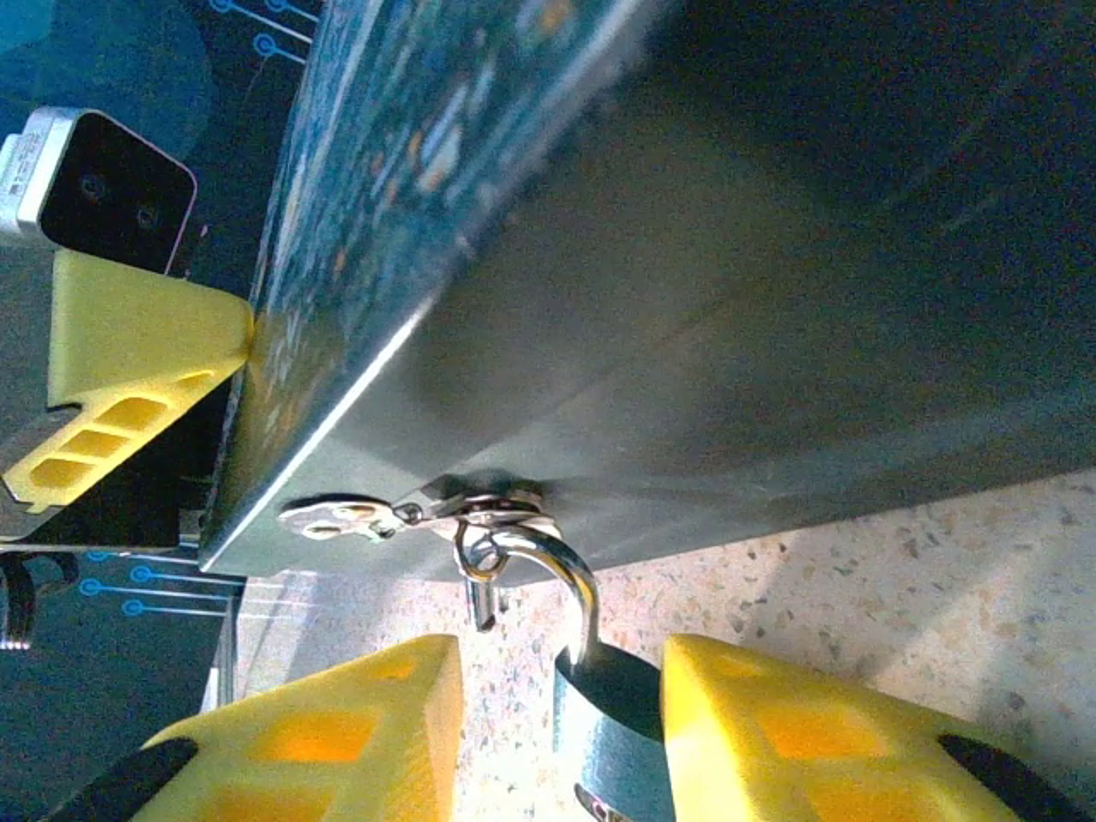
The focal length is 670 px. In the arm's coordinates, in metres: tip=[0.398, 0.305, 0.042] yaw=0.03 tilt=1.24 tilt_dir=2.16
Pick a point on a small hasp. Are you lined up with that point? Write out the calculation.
Small hasp: pixel (345, 516)
Spot straight below the gripper: (620, 671)
Error right in the image ≈ -0.003 m
Error up in the image ≈ 0.017 m
Image right, in the arm's axes = (cos(yaw), sin(yaw)) = (cos(0.03), sin(0.03)) = (1.000, 0.030)
Image up, in the arm's axes = (-sin(yaw), cos(yaw)) = (-0.030, 1.000)
Move = error right × image right + error up × image up = -0.003 × (1.000, 0.030) + 0.017 × (-0.030, 1.000) = (-0.004, 0.017) m
Target = tip + move = (0.398, 0.305) + (-0.004, 0.017) = (0.394, 0.322) m
Distance to move = √((-0.004)² + 0.017²) = 0.017 m
Lined up (within 0.02 m)? 0.017 < 0.02, so yes
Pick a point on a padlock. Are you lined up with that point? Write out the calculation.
Padlock: pixel (608, 745)
Spot straight below the gripper: (620, 671)
Error right in the image ≈ -0.004 m
Error up in the image ≈ -0.010 m
Image right, in the arm's axes = (cos(yaw), sin(yaw)) = (cos(0.03), sin(0.03)) = (1.000, 0.030)
Image up, in the arm's axes = (-sin(yaw), cos(yaw)) = (-0.030, 1.000)
Move = error right × image right + error up × image up = -0.004 × (1.000, 0.030) + (-0.010) × (-0.030, 1.000) = (-0.004, -0.010) m
Target = tip + move = (0.398, 0.305) + (-0.004, -0.010) = (0.394, 0.295) m
Distance to move = √((-0.004)² + (-0.010)²) = 0.011 m
Lined up (within 0.02 m)? 0.011 < 0.02, so yes
